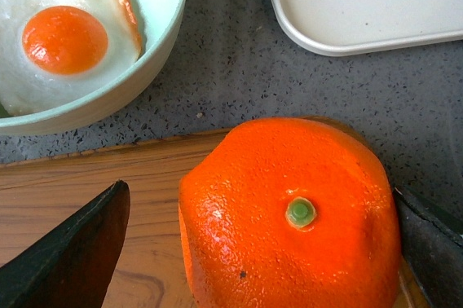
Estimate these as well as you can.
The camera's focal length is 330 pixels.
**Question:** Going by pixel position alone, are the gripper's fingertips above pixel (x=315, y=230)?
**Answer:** Yep.

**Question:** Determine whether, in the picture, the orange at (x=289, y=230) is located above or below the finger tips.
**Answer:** Below.

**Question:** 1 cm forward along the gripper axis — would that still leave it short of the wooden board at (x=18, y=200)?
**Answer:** Yep.

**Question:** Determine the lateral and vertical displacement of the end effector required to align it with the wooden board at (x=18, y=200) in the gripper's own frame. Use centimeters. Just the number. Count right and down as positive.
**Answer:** -9.8, +2.8

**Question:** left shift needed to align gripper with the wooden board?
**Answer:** Yep.

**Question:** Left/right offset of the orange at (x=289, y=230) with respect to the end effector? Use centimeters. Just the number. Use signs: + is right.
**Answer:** +0.7

